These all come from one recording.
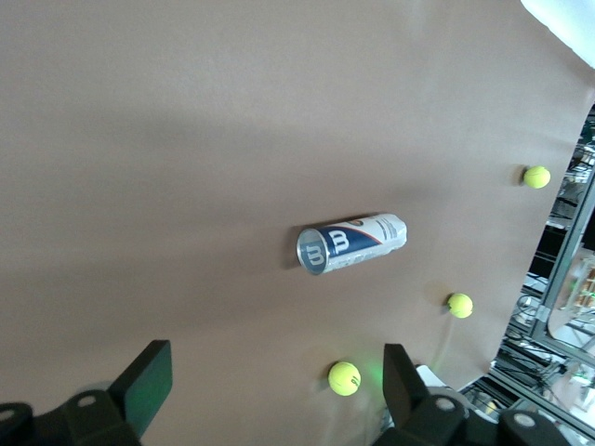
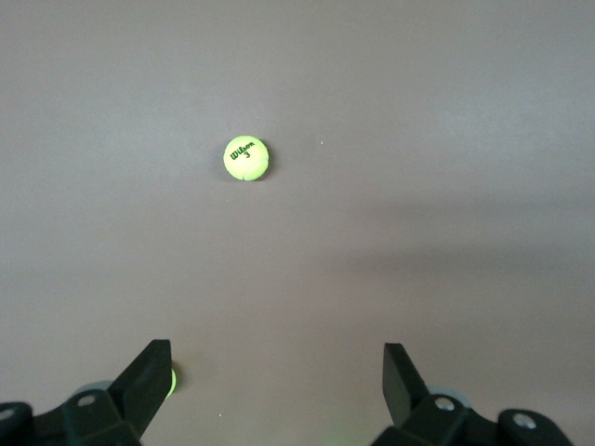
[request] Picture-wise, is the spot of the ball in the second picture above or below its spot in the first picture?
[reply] above
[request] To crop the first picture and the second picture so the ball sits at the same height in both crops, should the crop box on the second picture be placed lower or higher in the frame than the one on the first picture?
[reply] higher
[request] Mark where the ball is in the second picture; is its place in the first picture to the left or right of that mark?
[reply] right
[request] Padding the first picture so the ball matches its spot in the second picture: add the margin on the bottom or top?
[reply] bottom
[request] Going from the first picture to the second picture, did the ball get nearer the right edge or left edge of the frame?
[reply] left edge
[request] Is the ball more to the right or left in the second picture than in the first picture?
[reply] left
